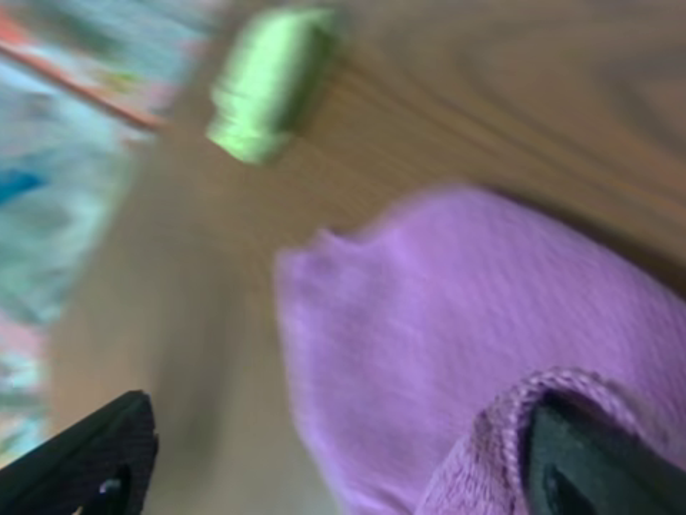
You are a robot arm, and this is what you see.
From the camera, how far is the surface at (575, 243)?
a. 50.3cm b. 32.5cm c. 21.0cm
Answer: c
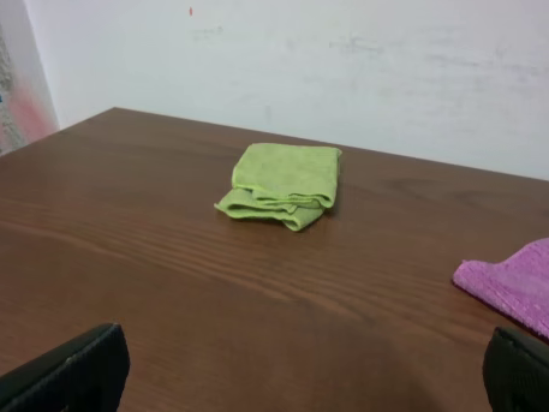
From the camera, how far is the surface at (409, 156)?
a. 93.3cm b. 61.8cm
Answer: b
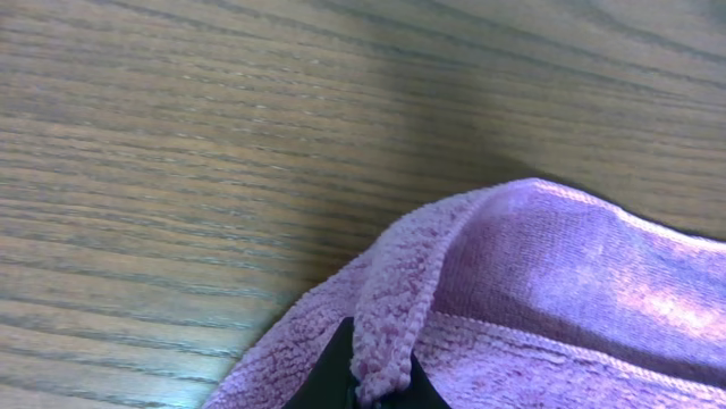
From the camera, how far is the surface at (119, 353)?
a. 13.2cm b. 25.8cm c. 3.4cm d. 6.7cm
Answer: a
